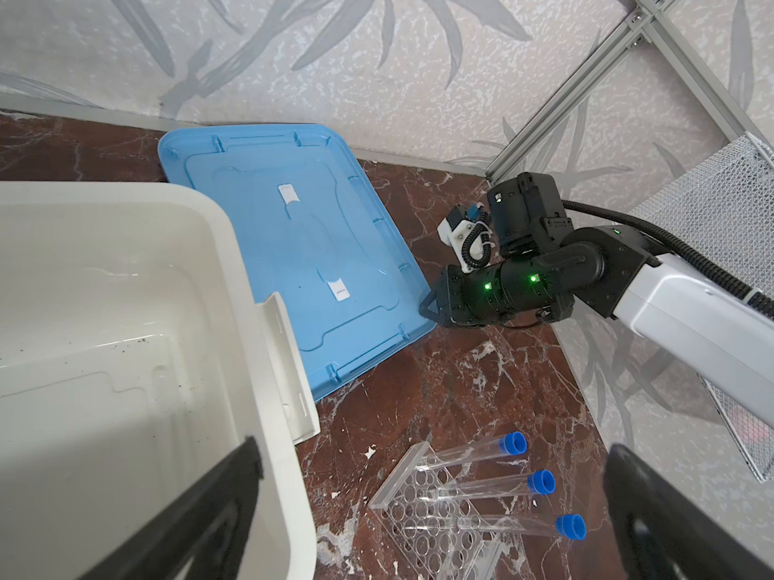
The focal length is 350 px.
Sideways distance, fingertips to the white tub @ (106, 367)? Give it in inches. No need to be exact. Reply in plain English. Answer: The sideways correction needed to align the end effector with the white tub @ (106, 367) is 11 inches left.
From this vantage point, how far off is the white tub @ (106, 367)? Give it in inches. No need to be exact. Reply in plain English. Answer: The white tub @ (106, 367) is at a depth of 12 inches.
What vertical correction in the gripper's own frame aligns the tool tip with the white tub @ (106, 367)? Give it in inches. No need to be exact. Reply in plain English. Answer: For the arm to point straight at the white tub @ (106, 367), its up/down shift in the gripper's frame is 5 inches down.
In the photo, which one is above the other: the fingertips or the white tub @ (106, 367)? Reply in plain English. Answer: The white tub @ (106, 367) appears above the fingertips in the photo.
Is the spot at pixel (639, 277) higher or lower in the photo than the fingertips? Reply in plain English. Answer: In the photo, the spot at pixel (639, 277) appears higher than the fingertips.
